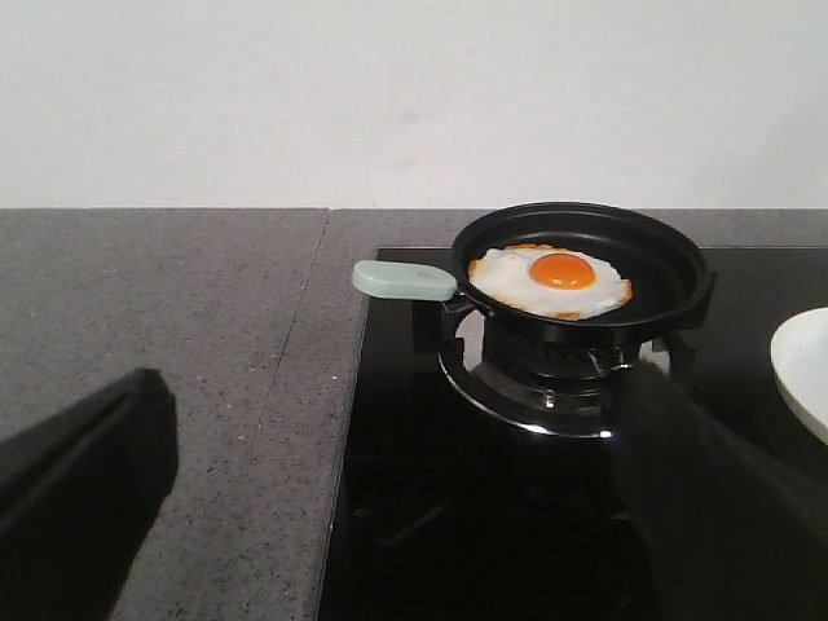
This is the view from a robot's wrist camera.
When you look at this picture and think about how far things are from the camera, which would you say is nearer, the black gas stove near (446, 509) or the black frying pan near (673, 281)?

The black gas stove, by the look of it.

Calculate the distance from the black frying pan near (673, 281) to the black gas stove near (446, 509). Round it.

My estimate is 22 cm.

